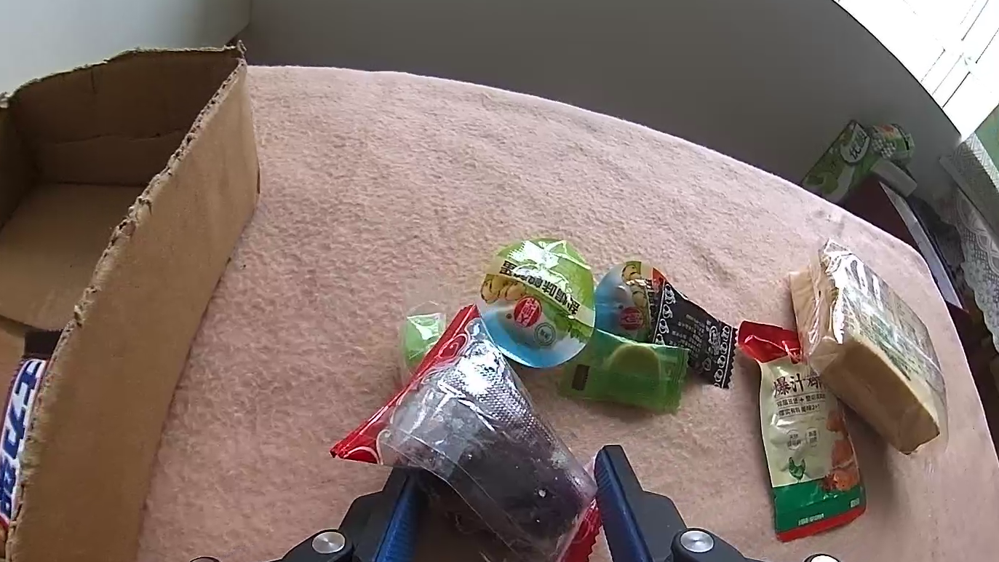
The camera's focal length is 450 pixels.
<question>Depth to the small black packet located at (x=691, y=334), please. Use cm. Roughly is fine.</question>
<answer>16</answer>
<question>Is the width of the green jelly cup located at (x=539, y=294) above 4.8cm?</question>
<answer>No.</answer>
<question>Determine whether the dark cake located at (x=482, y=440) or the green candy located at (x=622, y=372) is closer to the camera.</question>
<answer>dark cake</answer>
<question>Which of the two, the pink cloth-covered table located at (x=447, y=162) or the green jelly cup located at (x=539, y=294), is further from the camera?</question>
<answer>pink cloth-covered table</answer>
